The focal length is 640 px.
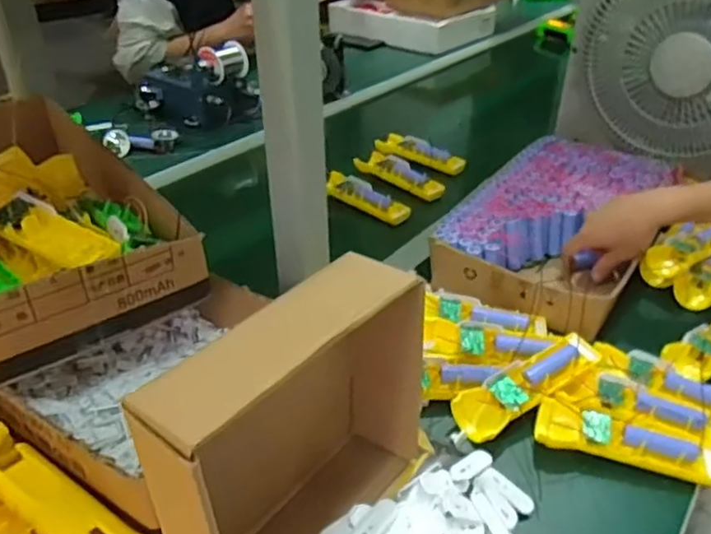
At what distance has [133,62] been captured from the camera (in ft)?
4.963

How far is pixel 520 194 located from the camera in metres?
0.863

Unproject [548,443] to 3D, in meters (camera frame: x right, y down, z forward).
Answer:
(0.177, 0.162, 0.575)

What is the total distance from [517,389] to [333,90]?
3.135 feet

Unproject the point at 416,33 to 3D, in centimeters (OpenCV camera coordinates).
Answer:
(16.0, -60.3, 168.4)

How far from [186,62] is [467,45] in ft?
2.809

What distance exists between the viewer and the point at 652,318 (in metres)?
0.773

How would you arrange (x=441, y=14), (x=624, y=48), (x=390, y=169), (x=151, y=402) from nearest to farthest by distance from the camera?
(x=151, y=402) → (x=624, y=48) → (x=390, y=169) → (x=441, y=14)

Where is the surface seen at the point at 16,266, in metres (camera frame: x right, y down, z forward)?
(-0.317, 0.000, 0.625)

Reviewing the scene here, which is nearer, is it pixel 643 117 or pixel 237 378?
pixel 237 378

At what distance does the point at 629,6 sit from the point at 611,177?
0.238 meters

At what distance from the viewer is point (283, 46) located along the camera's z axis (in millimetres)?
539

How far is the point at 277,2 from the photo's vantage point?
521 millimetres

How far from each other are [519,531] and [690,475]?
172mm

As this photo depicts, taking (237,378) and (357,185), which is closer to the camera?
(237,378)

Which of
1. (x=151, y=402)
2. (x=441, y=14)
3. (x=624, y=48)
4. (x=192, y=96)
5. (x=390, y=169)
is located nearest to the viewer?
(x=151, y=402)

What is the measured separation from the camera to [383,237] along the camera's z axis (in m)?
0.957

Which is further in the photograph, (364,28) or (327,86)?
(364,28)

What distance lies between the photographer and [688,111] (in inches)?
35.50

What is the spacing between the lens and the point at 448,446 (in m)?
0.573

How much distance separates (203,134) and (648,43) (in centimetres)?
75.4

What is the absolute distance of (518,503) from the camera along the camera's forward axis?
0.523m

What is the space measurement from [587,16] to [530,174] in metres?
0.257
